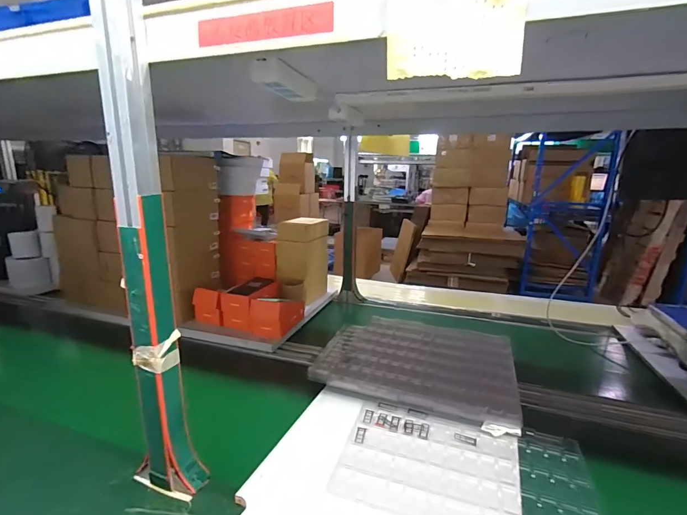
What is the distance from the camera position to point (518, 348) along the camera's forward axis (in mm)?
1295

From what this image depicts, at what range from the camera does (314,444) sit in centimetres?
65.8

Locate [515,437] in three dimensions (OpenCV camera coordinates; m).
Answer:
(0.322, 0.338, 0.690)

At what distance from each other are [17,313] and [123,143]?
64.27 inches

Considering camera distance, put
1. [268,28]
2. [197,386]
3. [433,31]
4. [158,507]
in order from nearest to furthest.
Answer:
[433,31]
[268,28]
[158,507]
[197,386]

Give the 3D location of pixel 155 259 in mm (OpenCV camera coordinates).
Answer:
(-261, 4, 505)

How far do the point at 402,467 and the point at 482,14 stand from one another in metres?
0.634

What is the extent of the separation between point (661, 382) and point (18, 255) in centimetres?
224.5

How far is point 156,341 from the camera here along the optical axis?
1.705 ft

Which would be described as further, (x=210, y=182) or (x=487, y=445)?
(x=210, y=182)

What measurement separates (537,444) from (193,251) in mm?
1068

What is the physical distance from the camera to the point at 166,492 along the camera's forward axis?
574 millimetres

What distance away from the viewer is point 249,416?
103.8 cm

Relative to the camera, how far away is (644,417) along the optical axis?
0.876 metres

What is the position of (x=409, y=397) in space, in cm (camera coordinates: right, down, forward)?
(13.6, 29.1, 76.1)

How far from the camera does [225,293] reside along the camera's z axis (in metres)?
1.126

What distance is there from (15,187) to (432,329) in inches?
71.01

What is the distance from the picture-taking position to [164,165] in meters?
1.046

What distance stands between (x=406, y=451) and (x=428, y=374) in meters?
0.231

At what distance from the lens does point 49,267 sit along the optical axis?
1562 mm

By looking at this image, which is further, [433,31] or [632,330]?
[632,330]

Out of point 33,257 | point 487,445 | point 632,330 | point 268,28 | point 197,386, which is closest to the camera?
point 268,28

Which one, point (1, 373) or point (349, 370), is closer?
point (349, 370)
